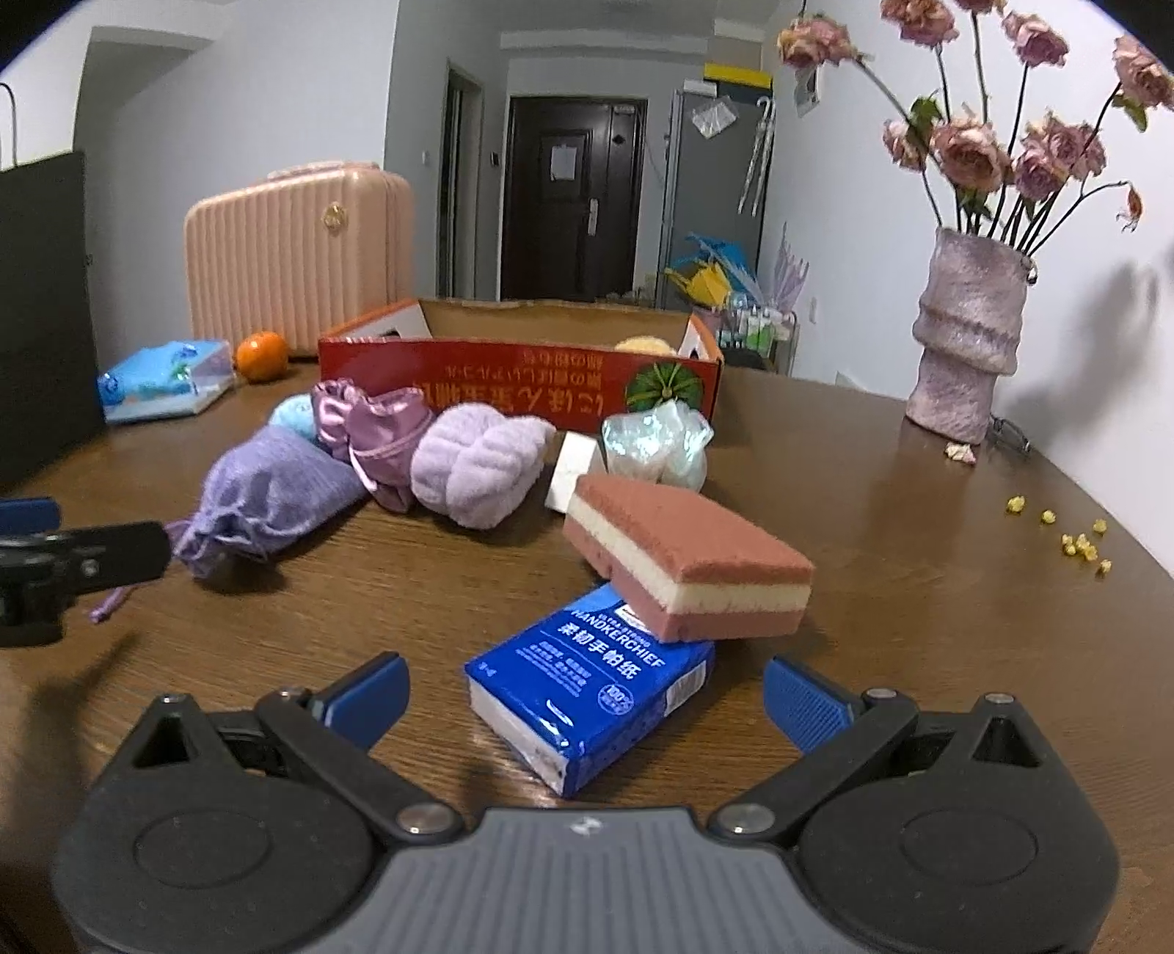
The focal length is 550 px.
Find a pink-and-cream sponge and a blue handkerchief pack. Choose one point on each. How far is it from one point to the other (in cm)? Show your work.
Pink-and-cream sponge: pixel (690, 566), depth ~ 17.6 cm
Blue handkerchief pack: pixel (588, 679), depth ~ 17.1 cm
Offset across the image ~ 4.9 cm
Depth offset = 17.6 - 17.1 = 0.5 cm
Distance = sqrt(offset across the image**2 + depth offset**2) = sqrt(4.9**2 + 0.5**2) = 4.9 cm
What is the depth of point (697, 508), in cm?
23.9
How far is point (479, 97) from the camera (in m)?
3.049
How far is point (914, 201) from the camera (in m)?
0.910
